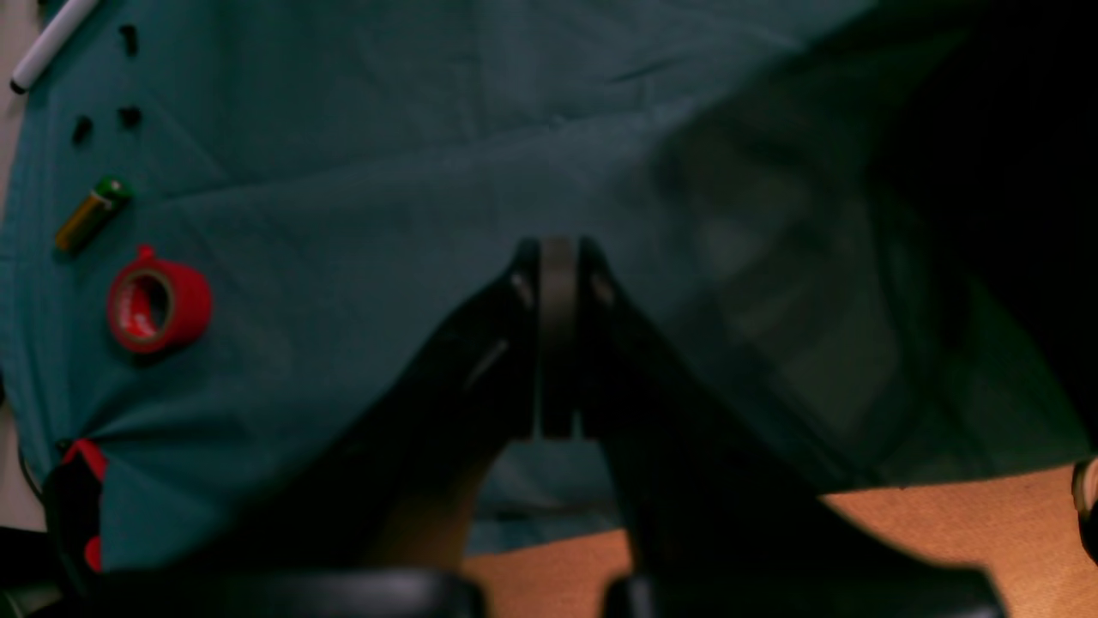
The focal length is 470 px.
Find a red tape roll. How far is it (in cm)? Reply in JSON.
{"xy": [161, 301], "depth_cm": 24.4}
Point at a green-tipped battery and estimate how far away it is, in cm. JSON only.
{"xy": [108, 196], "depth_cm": 24.5}
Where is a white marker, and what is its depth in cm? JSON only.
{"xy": [44, 54], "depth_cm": 27.2}
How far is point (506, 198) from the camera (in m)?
0.21
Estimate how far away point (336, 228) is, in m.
0.23
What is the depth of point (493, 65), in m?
0.21
